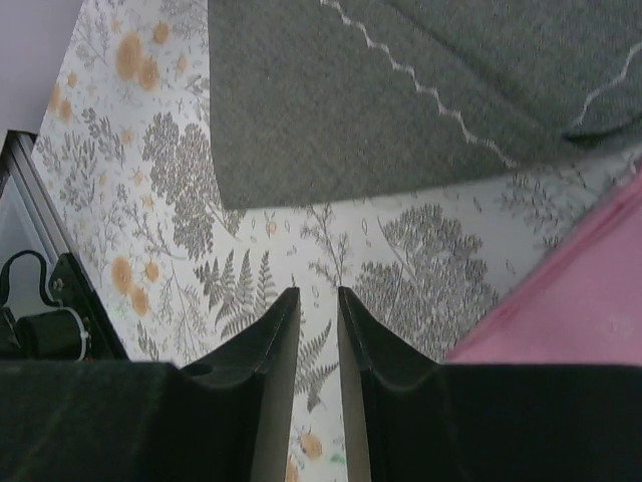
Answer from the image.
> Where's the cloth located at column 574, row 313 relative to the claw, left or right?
right
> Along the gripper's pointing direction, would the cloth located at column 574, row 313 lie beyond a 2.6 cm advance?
no
